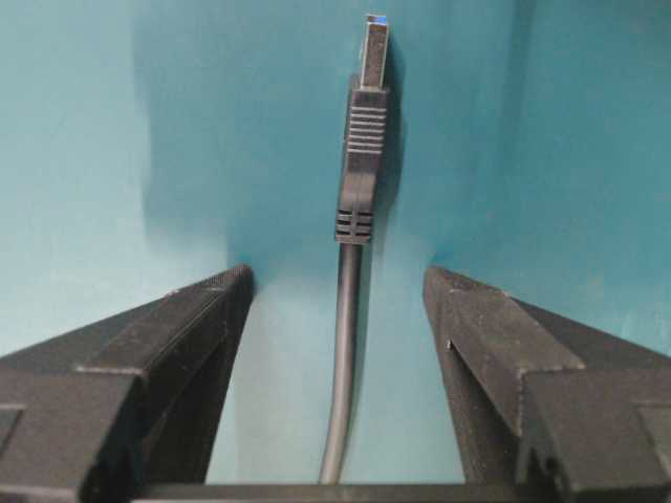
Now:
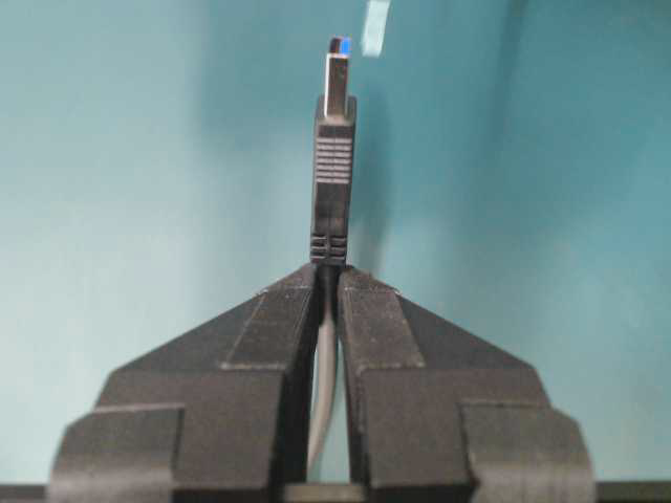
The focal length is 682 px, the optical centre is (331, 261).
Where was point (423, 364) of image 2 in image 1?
on the gripper
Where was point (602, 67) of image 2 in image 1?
[666, 90]
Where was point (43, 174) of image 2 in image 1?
[27, 250]
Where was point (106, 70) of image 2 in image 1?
[91, 129]
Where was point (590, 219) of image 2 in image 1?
[661, 267]
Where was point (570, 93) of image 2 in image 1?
[630, 123]
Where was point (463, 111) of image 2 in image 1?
[505, 151]
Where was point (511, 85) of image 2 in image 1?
[559, 117]
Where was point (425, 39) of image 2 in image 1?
[455, 71]
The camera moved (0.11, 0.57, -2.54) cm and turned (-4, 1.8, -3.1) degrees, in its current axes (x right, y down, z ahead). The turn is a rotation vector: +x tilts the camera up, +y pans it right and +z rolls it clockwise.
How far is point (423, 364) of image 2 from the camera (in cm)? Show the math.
In image 1: it moves with the camera, so can't triangulate
Depth by eye ≈ 8.8 cm
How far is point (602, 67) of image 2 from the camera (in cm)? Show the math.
In image 1: (666, 90)
Lens distortion: small
Corrected for the turn = (666, 90) rotated by (4, -1.8, 3.1) degrees = (656, 59)
Shift in x = 656 − 602 = 54 px
Pixels from centre = 656 − 331 = 325 px
Depth = (focal length × move right − pixels from centre × move ahead) / shift = (682 × 0.11 − 325 × (-2.54)) / 54 = (75.02 − (-825.5)) / 54 = 900.52 / 54 = 16.7 cm
